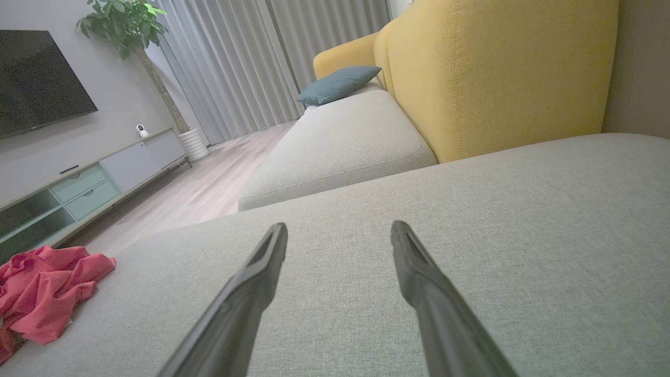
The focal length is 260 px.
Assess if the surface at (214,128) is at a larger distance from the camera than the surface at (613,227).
Yes
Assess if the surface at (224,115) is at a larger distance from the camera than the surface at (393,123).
Yes
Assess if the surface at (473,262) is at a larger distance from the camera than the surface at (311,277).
No
